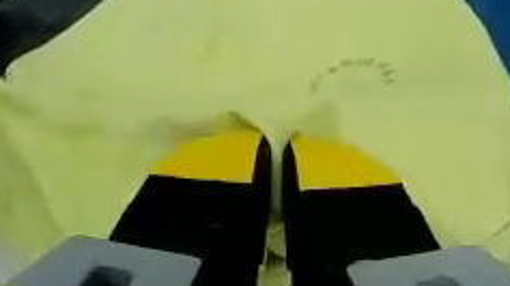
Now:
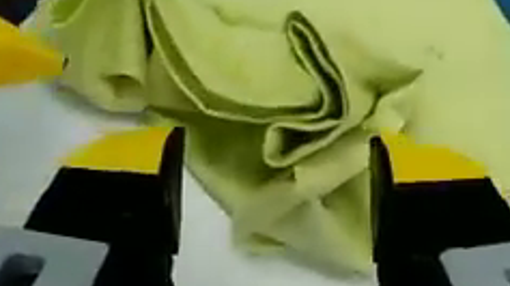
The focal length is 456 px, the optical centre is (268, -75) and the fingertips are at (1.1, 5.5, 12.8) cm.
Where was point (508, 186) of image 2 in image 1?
[496, 221]
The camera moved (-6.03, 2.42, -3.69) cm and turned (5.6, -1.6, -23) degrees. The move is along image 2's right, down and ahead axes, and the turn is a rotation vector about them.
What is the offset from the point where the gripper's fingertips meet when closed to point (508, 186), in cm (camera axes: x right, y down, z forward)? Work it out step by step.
Same point in image 1: (496, 221)
Lens distortion: too large to triangulate
Depth ≈ 13.4 cm
Right of the camera ≈ 9.1 cm
Down from the camera ≈ 9.8 cm
From the fingertips = (right, down, depth) − fingertips = (9.1, 9.8, 13.4) − (1.1, 5.5, 12.8) = (8.0, 4.3, 0.6) cm
Between the fingers? no
